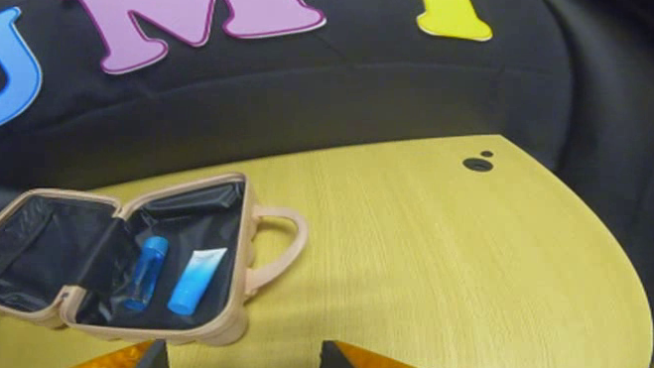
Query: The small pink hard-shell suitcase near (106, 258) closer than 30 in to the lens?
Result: yes
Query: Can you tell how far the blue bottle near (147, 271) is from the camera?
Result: 13.6 in
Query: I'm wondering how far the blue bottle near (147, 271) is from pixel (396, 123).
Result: 21.2 in
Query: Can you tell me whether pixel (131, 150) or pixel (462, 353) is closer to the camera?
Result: pixel (462, 353)
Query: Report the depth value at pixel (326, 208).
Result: 17.7 in
